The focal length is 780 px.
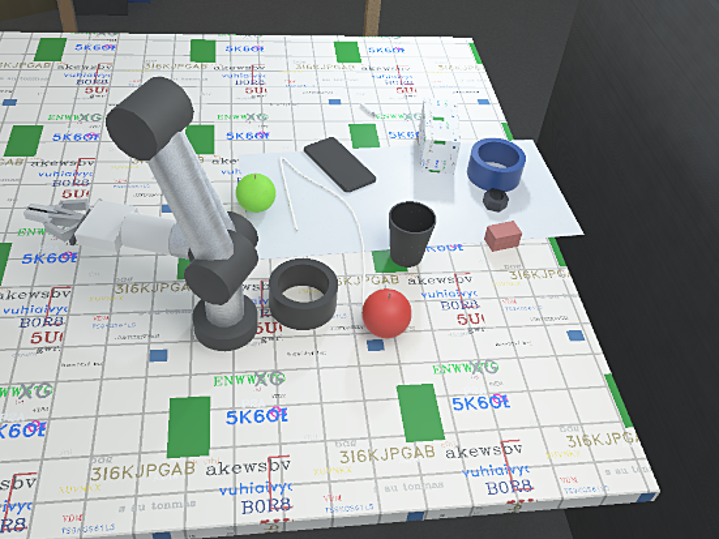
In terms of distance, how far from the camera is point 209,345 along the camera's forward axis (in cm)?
111.3

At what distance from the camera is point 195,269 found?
1.022 m

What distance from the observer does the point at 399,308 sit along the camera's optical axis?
44.14 inches

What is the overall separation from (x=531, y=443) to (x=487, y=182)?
52.4 centimetres

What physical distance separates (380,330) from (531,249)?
0.347m

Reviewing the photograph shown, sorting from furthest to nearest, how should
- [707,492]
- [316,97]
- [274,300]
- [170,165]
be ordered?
[316,97] > [707,492] > [274,300] > [170,165]

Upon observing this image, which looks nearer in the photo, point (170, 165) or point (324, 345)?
point (170, 165)

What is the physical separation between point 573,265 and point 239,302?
3.354 feet

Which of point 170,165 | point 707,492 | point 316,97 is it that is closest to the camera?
point 170,165

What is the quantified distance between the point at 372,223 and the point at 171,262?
13.37 inches

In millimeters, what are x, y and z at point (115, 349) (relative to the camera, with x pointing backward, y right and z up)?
(-1111, -345, -113)

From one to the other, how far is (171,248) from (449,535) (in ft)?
3.754

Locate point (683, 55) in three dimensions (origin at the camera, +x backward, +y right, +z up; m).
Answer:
(-1.358, 0.566, 0.375)

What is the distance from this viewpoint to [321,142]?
146.4 cm

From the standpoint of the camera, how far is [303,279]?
3.978 ft

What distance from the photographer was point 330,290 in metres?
1.155

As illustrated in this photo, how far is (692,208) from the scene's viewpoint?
1.347 m

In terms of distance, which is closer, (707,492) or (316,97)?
(707,492)

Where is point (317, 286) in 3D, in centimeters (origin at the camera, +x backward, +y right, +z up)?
(-121.4, -6.5, -2.6)

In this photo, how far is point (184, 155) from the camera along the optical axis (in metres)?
0.944

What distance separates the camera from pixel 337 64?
1.673 metres

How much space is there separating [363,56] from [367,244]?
587mm
